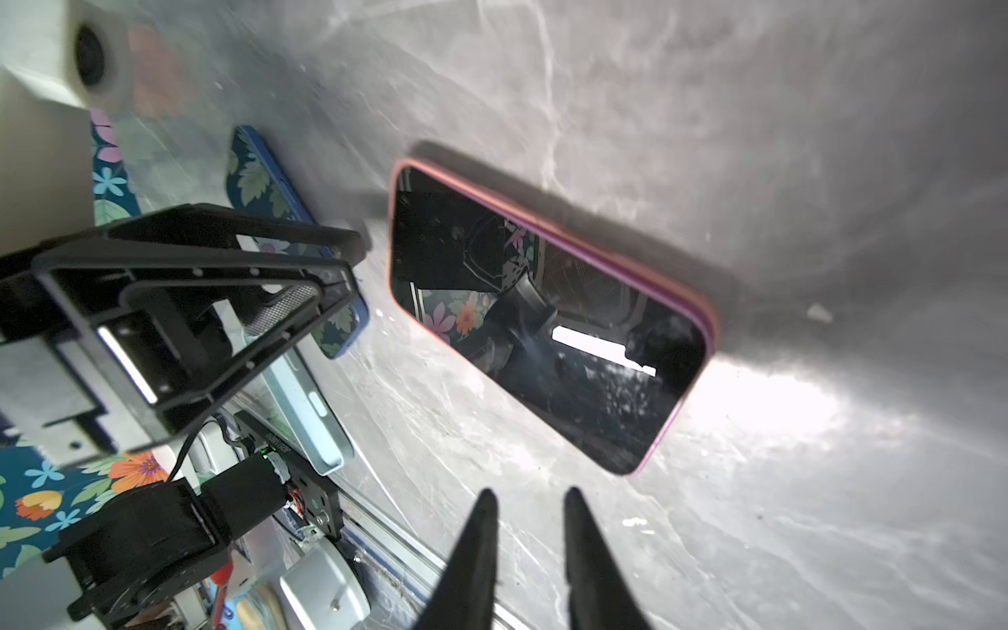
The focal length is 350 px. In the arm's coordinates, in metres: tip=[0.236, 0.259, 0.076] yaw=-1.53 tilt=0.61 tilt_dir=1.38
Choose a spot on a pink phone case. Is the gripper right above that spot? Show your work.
Pink phone case: pixel (659, 287)
Going straight down, the gripper lands at: (598, 405)
Offset right in the picture ≈ 0.016 m
Offset up in the picture ≈ 0.045 m
Picture right, in the arm's axes = (cos(yaw), sin(yaw)) = (cos(-1.53), sin(-1.53)) = (0.041, -0.999)
Picture up, in the arm's axes = (-sin(yaw), cos(yaw)) = (0.999, 0.041)
Move = offset right × picture right + offset up × picture up = 0.016 × (0.041, -0.999) + 0.045 × (0.999, 0.041) = (0.046, -0.014) m
Goal = tip + move = (0.236, 0.259) + (0.046, -0.014) = (0.282, 0.245) m
Length of the move = √(0.046² + (-0.014)²) = 0.048 m
Lined up (within 0.02 m)? 0.048 ≥ 0.02, so no
